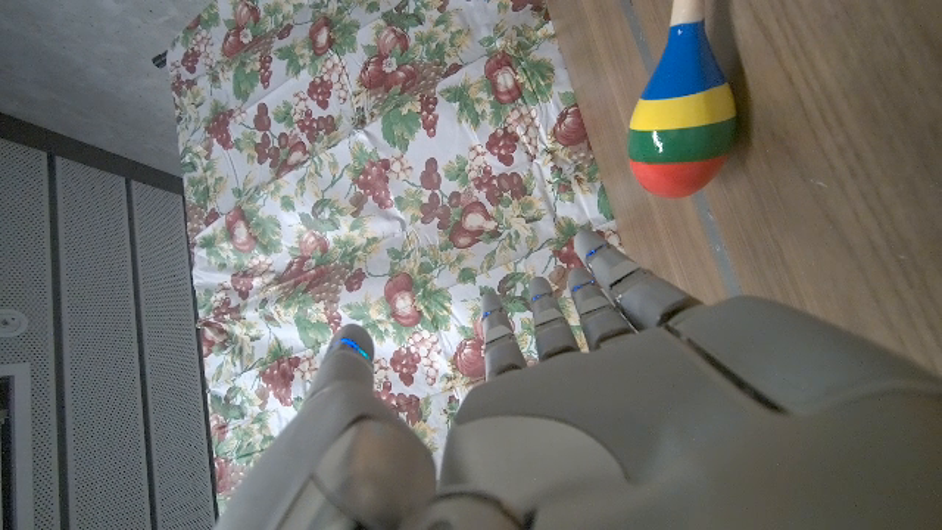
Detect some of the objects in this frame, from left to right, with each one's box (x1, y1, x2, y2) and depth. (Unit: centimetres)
- floral fruit tablecloth: [168, 0, 615, 505], 63.9 cm
- colorful striped maraca: [628, 0, 736, 197], 18.0 cm

